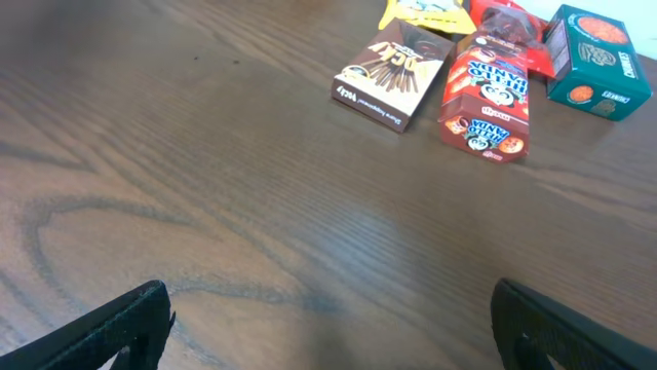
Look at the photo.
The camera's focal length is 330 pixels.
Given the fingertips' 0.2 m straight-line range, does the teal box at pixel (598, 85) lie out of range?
Yes.
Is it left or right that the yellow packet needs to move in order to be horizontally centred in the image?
Left.
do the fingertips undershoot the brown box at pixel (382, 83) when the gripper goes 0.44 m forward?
No.
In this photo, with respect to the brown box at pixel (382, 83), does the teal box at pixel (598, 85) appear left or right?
Right.
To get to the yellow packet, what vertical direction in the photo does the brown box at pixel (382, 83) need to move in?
Up.
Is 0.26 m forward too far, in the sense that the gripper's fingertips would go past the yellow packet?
No.
